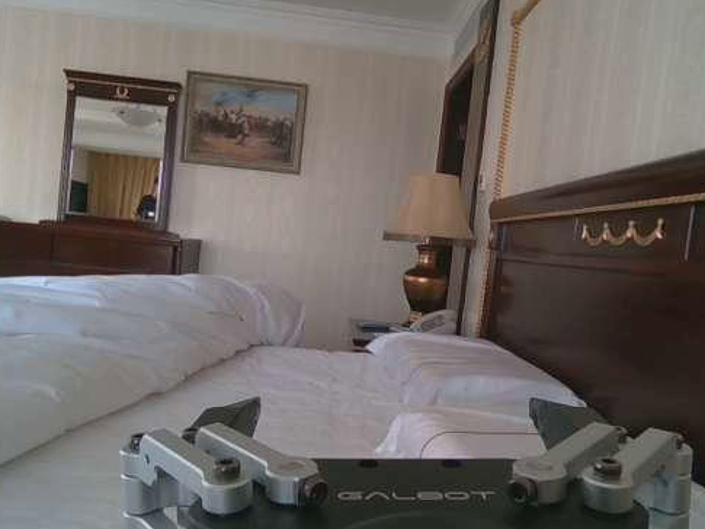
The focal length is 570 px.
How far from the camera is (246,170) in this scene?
3.706 meters

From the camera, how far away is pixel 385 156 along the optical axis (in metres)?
3.718

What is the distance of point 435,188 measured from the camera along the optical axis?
244.5 centimetres

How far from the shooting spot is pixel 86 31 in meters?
3.645

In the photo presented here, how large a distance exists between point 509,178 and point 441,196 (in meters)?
0.370

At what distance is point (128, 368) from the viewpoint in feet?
3.727

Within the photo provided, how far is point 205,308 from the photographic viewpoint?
150.3cm

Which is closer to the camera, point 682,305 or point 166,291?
point 682,305

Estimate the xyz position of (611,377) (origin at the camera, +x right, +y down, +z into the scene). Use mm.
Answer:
(533, 233, 1153)

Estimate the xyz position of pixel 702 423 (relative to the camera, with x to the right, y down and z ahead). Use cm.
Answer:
(54.7, 24.9, 86.3)

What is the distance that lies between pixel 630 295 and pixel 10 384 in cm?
110.5

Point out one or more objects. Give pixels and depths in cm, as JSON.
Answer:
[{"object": "pillows", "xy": [462, 369], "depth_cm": 137.1}]

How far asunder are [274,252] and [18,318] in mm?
2713

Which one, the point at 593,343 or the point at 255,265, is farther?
the point at 255,265

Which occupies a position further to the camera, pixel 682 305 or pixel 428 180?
pixel 428 180

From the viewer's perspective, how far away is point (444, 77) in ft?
12.165

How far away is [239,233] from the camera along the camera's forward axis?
3.721 metres

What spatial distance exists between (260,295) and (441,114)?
239.3cm
